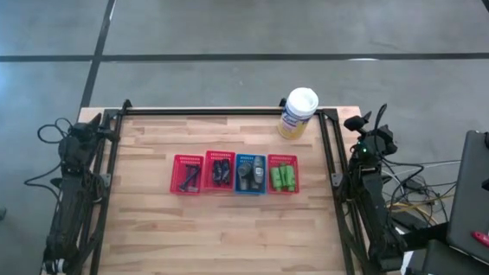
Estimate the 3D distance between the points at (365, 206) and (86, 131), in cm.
93.0
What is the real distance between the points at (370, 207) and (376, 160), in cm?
15.0
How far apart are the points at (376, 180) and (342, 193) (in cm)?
13.6
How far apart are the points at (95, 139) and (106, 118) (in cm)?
8.8
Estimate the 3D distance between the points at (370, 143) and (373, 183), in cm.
13.0
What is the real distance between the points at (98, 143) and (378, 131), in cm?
91.0
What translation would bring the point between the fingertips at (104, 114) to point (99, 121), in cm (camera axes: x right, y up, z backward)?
-1.9, -2.5, -0.1
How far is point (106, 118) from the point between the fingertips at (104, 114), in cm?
3.6
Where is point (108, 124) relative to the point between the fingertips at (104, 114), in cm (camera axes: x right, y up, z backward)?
2.2, -3.9, 1.8
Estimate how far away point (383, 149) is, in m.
0.81
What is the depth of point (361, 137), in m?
0.93
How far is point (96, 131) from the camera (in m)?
0.99
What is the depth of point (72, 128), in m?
0.88
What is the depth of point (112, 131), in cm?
90.8
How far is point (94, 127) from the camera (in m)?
0.98
